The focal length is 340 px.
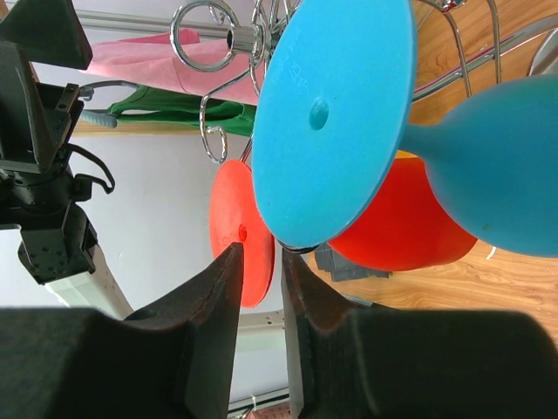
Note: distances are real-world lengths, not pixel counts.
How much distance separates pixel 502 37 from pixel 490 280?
28.5cm

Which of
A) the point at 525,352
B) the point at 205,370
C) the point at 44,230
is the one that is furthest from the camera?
the point at 44,230

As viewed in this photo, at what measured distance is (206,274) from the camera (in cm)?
10.4

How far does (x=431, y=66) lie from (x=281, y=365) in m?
0.816

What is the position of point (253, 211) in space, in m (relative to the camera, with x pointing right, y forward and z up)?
(-0.011, 0.159, -0.002)

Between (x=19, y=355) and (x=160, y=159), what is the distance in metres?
0.914

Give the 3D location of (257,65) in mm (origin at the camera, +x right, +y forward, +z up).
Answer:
(-10, 178, 75)

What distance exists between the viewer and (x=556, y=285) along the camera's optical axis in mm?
348

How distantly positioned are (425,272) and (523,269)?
153mm

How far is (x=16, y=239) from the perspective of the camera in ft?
2.470

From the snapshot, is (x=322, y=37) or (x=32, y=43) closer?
(x=322, y=37)

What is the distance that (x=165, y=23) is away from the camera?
0.898 meters

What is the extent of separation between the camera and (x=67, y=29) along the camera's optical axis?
10.08 inches

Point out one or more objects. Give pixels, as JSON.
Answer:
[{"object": "blue plastic wine glass", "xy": [335, 121]}]

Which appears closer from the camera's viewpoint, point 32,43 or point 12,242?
point 32,43

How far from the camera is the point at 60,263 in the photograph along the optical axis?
36.2 centimetres

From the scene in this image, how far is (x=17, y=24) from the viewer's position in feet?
0.827

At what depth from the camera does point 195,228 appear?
0.903m
